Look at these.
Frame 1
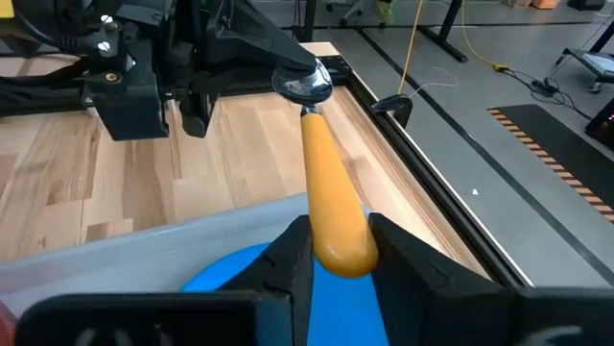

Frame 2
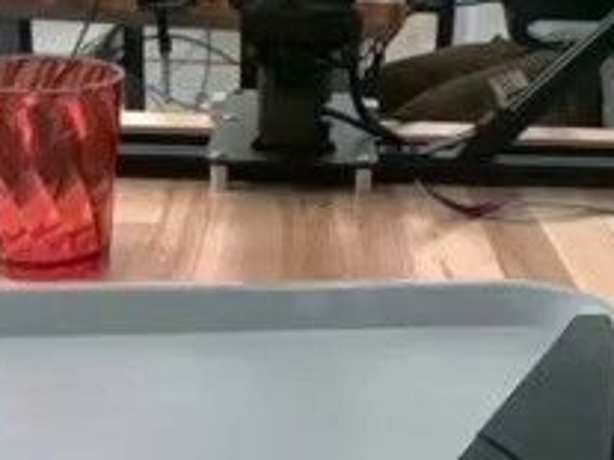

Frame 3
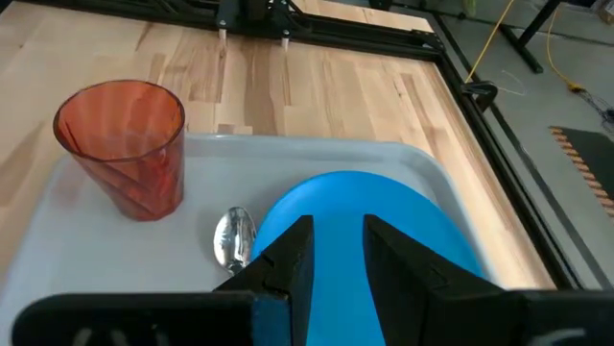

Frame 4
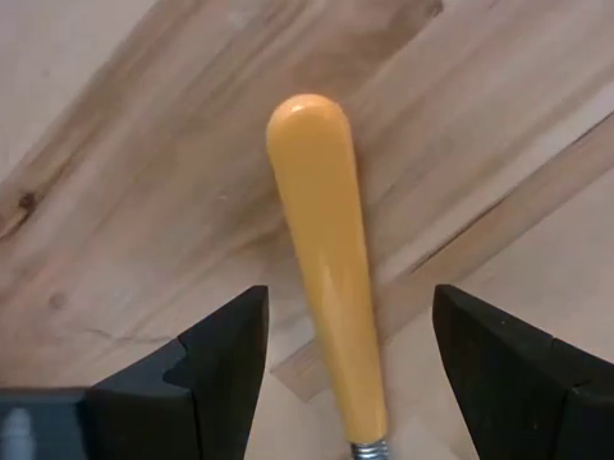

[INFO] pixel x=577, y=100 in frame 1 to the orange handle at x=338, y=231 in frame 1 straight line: 320.8 cm
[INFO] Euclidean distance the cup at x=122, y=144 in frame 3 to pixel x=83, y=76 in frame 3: 20.3 cm
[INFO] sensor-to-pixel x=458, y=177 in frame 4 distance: 11.8 cm
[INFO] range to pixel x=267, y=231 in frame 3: 30.9 cm
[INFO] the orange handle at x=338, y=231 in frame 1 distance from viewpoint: 9.7 cm
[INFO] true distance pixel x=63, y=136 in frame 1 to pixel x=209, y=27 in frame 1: 34.6 cm
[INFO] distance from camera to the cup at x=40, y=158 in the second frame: 58.9 cm
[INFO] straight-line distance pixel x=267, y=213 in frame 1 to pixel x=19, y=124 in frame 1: 37.0 cm
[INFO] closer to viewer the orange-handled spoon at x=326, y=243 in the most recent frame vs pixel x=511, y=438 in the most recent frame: pixel x=511, y=438 in the most recent frame
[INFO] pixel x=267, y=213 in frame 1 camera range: 34.7 cm
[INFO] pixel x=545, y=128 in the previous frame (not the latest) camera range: 208.5 cm
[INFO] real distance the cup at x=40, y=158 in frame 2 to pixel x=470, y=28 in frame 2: 182.2 cm
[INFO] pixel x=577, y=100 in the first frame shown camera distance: 245.1 cm
